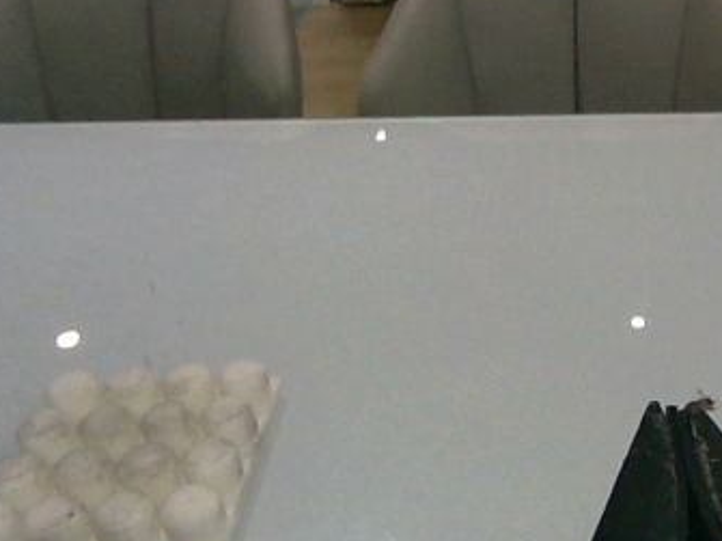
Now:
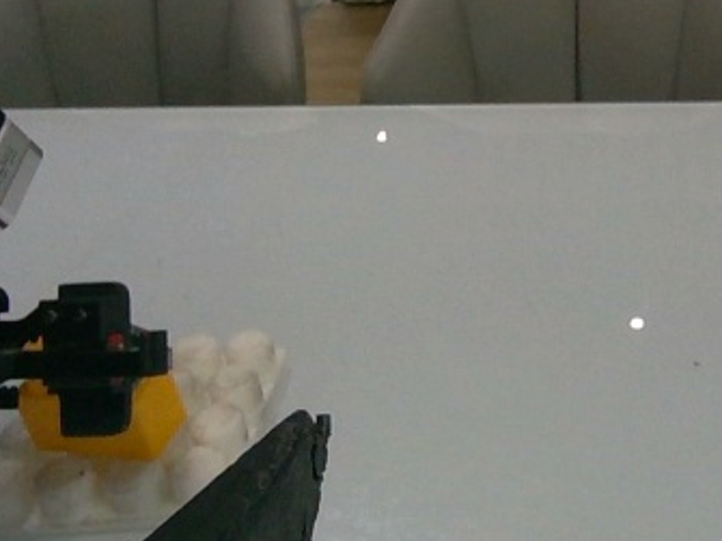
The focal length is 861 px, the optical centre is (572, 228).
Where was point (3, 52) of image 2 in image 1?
out of view
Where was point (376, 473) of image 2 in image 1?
[372, 508]
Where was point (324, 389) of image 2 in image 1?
[321, 415]
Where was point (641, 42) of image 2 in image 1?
[640, 50]
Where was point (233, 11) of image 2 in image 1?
[229, 21]
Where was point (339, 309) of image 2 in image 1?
[335, 333]
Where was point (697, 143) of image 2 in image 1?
[697, 155]
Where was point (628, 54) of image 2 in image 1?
[627, 63]
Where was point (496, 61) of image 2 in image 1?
[494, 70]
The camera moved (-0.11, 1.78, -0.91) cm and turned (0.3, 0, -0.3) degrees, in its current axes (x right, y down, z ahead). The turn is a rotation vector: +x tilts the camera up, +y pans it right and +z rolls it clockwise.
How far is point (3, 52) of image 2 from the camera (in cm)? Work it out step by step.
Same point in image 1: out of view, so can't triangulate
Depth by eye ≈ 107.4 cm
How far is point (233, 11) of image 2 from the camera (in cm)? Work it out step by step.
Same point in image 1: (229, 21)
Lens distortion: small
Corrected for the turn = (229, 21) rotated by (-0.3, 0, 0.3) degrees = (231, 24)
Disparity in y = 24 - 11 = 13 px
Pixels from centre = 24 - 228 = -204 px
Depth = (focal length · move down - pixels from centre · move ahead) / disparity = (861 · 1.78 - (-204) · (-0.91)) / 13 = (1532.58 - 185.64) / 13 = 1346.94 / 13 = 103.6 cm
